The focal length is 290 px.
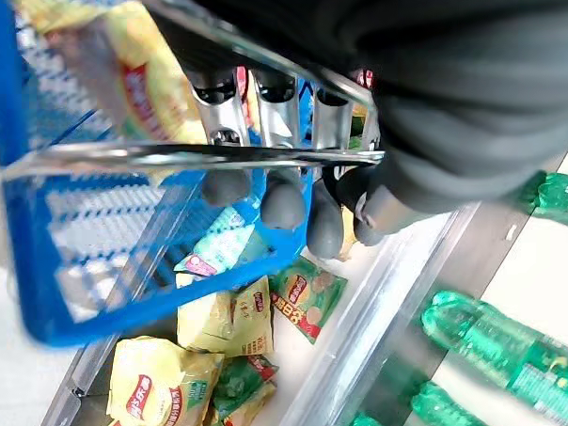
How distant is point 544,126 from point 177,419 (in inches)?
22.86

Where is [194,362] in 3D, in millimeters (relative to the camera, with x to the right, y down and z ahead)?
(-150, 251, 479)

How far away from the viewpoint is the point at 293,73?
0.09 m

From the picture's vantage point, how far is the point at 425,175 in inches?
2.77

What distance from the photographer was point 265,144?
0.14m

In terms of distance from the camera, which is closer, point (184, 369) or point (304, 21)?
point (304, 21)

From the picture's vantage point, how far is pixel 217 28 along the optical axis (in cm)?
6.9

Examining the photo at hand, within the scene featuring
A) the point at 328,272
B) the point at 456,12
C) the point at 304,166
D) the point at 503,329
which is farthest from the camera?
the point at 328,272

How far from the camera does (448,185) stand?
0.07m

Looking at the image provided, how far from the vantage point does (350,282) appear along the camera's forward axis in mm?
505

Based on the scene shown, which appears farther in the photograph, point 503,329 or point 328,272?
point 328,272

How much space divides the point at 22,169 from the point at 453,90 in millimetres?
119

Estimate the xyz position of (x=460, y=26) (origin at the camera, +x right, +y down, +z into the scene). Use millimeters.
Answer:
(25, -27, 44)

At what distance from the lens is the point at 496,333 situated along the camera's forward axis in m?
0.25

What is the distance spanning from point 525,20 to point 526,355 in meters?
0.29

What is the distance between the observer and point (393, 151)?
74mm

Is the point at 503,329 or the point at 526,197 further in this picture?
the point at 526,197

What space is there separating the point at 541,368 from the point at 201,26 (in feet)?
1.03

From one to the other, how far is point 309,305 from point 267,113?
1.483 ft

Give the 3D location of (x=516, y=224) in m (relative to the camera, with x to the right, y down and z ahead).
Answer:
(0.305, 0.015, 0.387)

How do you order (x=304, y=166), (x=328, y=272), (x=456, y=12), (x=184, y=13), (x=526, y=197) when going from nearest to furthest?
(x=456, y=12)
(x=184, y=13)
(x=304, y=166)
(x=526, y=197)
(x=328, y=272)

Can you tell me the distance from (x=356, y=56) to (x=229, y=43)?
0.03 m

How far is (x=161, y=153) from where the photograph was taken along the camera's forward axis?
0.277ft
